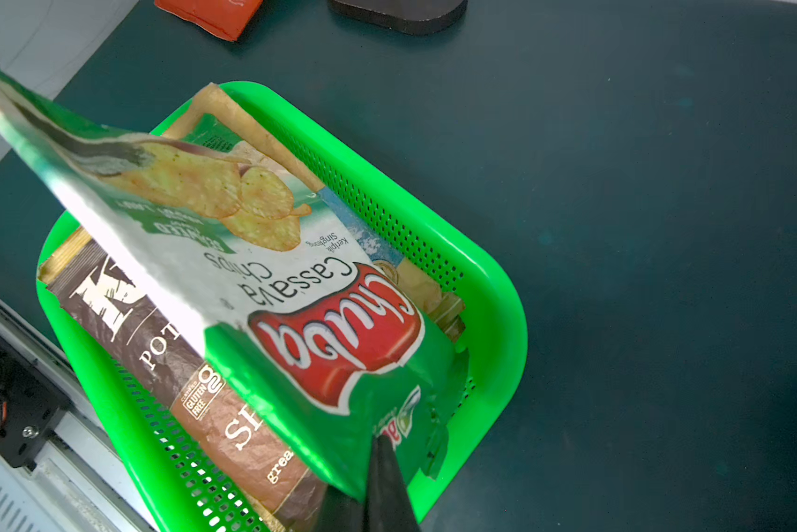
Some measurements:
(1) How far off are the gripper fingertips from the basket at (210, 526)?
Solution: The gap is 173 millimeters.
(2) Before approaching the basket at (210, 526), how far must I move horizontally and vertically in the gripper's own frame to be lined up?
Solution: You'd move 96 millimeters to the left and 136 millimeters down.
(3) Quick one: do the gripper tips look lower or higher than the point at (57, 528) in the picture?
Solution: In the picture, the gripper tips appear higher than the point at (57, 528).
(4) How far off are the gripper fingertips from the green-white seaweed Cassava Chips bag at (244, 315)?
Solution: The gap is 52 millimeters.
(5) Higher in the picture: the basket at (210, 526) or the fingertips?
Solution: In the picture, the fingertips appear higher than the basket at (210, 526).
